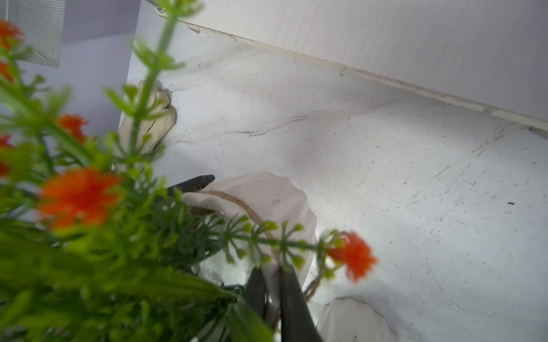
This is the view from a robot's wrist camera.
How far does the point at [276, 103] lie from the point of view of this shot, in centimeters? 28.0 cm, roughly.
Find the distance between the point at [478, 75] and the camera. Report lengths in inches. Its depth is about 5.4 in.
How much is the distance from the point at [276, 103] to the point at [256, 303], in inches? It comes to 9.8 in.
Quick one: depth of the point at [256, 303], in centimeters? It's about 7.0 cm away.
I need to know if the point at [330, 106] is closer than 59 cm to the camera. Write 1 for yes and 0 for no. 1
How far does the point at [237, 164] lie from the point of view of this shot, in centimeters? It's 31.6 cm away.
